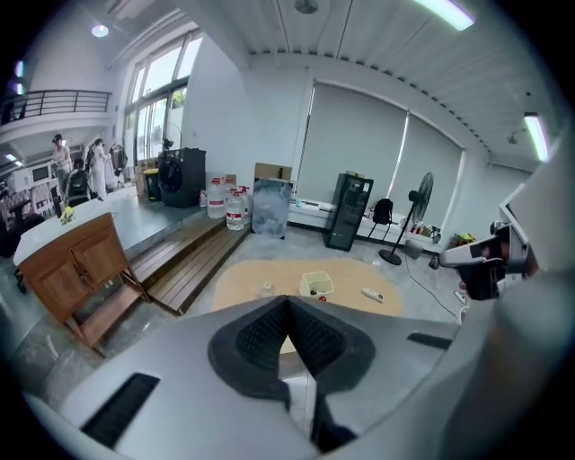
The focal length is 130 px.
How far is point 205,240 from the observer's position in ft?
4.760

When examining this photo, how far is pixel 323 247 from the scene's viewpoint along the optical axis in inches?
78.19

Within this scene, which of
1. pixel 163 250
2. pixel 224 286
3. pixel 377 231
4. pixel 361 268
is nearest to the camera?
pixel 224 286

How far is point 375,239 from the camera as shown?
7.711 feet

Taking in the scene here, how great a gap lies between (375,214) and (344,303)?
2259 millimetres

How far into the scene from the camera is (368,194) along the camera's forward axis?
1.591 meters

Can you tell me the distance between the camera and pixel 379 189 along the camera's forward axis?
2182mm

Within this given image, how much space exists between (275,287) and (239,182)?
2140 mm

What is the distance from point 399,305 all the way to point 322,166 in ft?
7.183

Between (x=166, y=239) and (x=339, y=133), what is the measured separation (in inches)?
111.95

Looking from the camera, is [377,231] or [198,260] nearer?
[198,260]

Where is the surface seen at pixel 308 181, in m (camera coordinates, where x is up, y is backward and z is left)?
(0.837, -2.301, -0.395)

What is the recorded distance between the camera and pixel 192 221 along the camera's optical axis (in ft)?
5.306

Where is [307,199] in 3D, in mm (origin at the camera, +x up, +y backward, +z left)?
(541, -2431, -394)

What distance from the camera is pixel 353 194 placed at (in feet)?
5.372

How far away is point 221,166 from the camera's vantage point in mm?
2208

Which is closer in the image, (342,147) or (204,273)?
(204,273)

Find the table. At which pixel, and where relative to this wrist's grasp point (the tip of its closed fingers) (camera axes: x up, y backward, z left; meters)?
[243,282], offset (-0.209, -0.521, 0.220)
